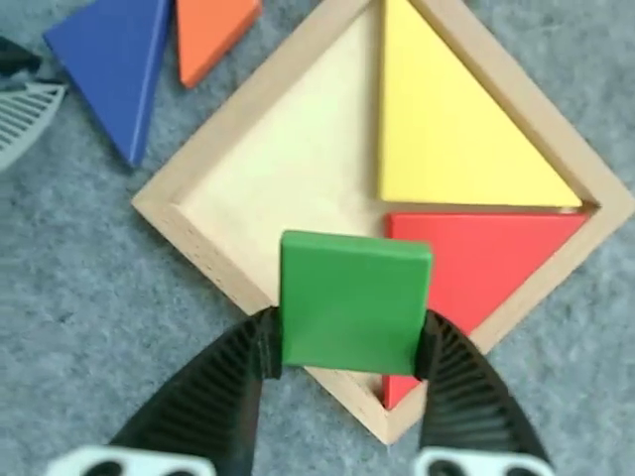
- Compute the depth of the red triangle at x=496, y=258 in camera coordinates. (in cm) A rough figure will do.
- Roughly 15 centimeters.
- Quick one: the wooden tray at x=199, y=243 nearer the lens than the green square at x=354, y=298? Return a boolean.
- False
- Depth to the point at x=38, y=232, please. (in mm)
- I'd estimate 151 millimeters.
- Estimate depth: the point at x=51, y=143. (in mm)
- I'd estimate 148 millimeters.
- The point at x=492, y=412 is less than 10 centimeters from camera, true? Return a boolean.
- True
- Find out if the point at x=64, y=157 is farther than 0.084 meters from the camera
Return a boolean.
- True
